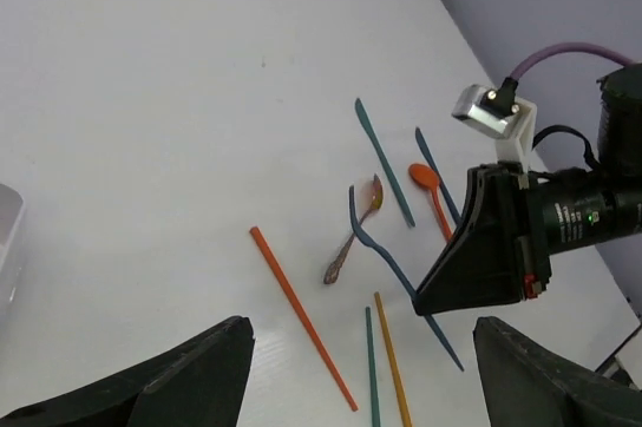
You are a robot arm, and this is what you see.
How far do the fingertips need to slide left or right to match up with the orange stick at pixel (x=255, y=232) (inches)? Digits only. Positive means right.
-4.2
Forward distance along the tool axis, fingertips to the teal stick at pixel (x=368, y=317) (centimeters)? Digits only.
16.8
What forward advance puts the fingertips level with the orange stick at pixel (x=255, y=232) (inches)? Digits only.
8.2
